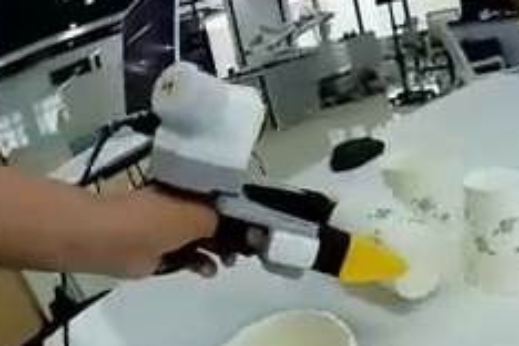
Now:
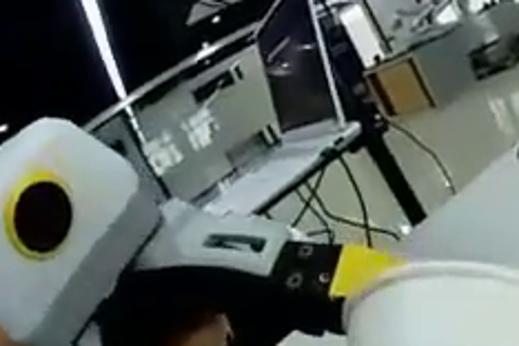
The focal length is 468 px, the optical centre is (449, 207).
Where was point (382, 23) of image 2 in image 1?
[243, 36]
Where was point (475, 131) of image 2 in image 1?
[306, 151]
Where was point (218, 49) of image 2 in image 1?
[83, 33]
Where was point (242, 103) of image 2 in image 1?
[95, 94]
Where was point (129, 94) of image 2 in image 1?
out of view
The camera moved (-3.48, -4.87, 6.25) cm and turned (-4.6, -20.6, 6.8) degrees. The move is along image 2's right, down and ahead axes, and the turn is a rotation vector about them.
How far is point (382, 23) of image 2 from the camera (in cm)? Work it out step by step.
Match in image 1: (243, 36)
Lens distortion: too large to triangulate
Estimated depth ≈ 570.4 cm
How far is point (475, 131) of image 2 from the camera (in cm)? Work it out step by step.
Match in image 1: (306, 151)
Lens distortion: small
Corrected for the turn = (306, 151) rotated by (4.6, 20.6, -6.8) degrees = (470, 123)
Parallax in y = 123 − 131 = -8 px, too small to triangulate
Estimated depth ≈ 386.1 cm
